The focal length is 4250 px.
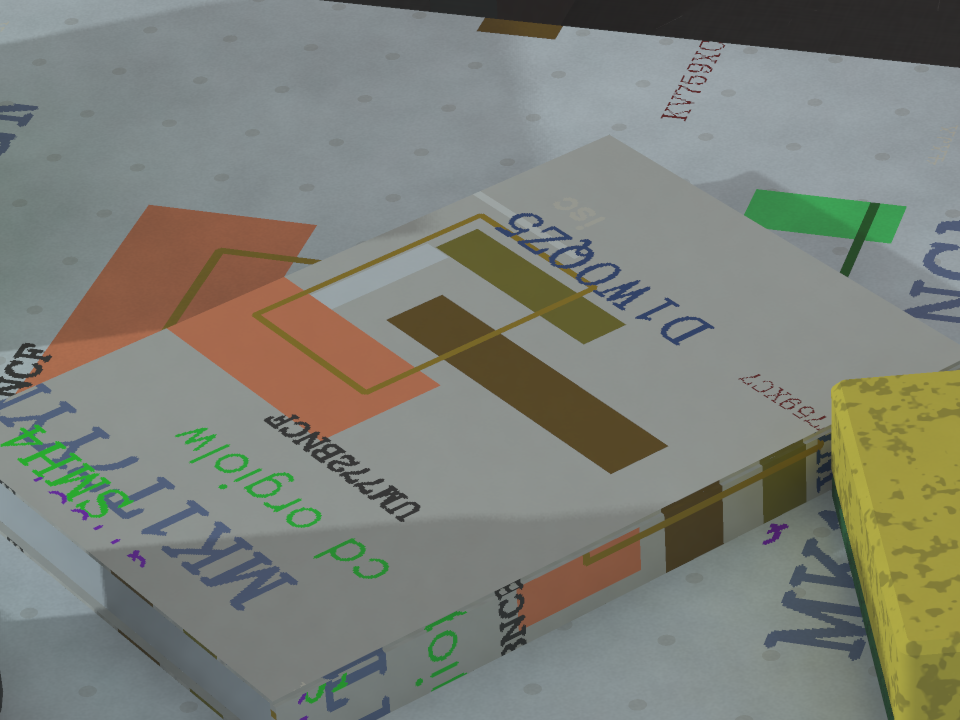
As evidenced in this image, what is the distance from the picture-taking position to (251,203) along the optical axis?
1.04 m

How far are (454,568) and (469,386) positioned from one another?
68mm

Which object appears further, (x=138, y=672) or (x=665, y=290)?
(x=665, y=290)

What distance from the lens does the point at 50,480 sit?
0.92 m

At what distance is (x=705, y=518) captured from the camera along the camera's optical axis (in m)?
0.91

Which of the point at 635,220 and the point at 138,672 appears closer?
the point at 138,672

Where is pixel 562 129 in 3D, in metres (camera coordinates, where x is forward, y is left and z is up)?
(1.067, -0.021, 0.058)

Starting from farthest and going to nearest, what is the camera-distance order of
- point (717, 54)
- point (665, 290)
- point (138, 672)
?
point (717, 54) → point (665, 290) → point (138, 672)

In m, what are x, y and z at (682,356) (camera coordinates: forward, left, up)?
(0.948, -0.045, 0.001)

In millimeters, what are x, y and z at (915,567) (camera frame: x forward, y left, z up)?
(854, -88, -42)

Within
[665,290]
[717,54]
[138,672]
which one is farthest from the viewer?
[717,54]

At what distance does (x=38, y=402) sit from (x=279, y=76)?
17.9 centimetres

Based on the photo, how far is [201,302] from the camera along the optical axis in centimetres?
100.8

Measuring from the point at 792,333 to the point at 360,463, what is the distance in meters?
0.11

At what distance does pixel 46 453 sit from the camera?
0.93m

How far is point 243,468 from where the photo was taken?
0.92m

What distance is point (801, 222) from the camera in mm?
1024

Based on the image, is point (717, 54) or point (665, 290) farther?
point (717, 54)

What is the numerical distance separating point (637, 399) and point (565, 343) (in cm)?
2.8

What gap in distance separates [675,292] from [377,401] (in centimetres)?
7.8

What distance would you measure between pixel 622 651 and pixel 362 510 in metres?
0.07

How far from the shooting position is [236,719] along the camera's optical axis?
0.87m

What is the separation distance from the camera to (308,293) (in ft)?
3.21
